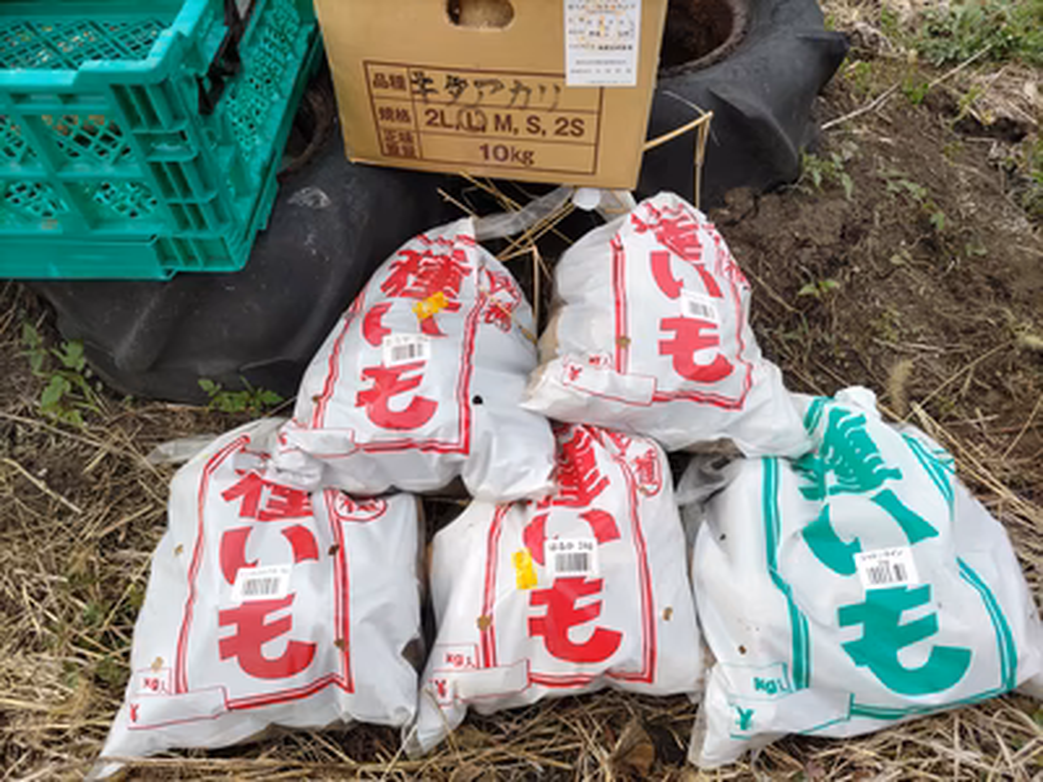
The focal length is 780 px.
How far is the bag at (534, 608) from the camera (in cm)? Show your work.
Endpoints: (655, 443), (405, 750)
Real size ≈ 36.2 cm
Size in pixels = √((655 − 405)² + (750 − 443)²) = 396 px
Depth = focal length × real size ÷ size in pixels = 780 × 36.2 ÷ 396 = 71.3 cm
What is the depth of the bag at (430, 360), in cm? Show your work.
Endpoints: (271, 453), (554, 453)
Real size ≈ 28.6 cm
Size in pixels = 554 − 271 = 283 px
Depth = focal length × real size ÷ size in pixels = 780 × 28.6 ÷ 283 = 78.8 cm
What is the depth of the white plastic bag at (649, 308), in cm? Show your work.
Endpoints: (523, 404), (797, 404)
Real size ≈ 28.3 cm
Size in pixels = 797 − 523 = 274 px
Depth = focal length × real size ÷ size in pixels = 780 × 28.3 ÷ 274 = 80.6 cm
